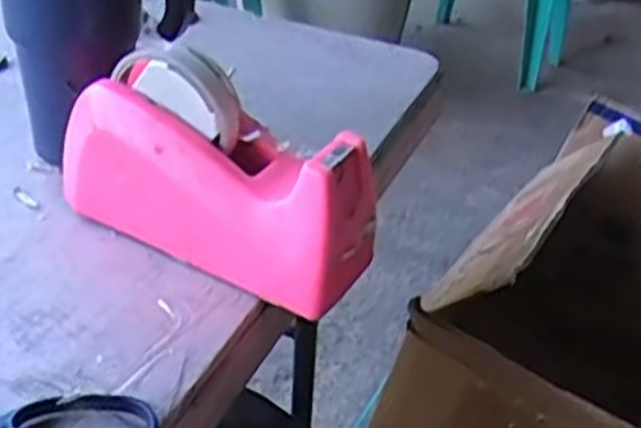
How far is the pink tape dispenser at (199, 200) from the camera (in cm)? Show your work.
Edge pixels: (71, 112), (373, 255)
Real span ≈ 20.0 cm
Span in the image = √((373 - 71)² + (255 - 112)²) = 334 px
Focal length ≈ 870 px
Distance = focal length · real span / span in the image = 870 · 20.0 / 334 = 52.1 cm
